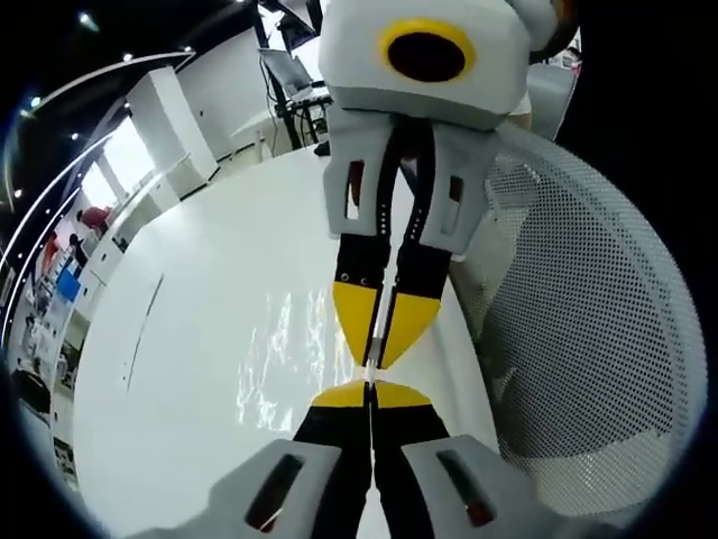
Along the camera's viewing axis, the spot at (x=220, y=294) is 33 cm out.
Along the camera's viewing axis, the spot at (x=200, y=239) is 46 cm out.
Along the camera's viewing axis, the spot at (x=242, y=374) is 24 cm out.
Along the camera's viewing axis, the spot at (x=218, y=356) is 26 cm out.
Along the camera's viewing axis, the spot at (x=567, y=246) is 14 cm out.
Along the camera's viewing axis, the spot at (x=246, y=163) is 324 cm out.
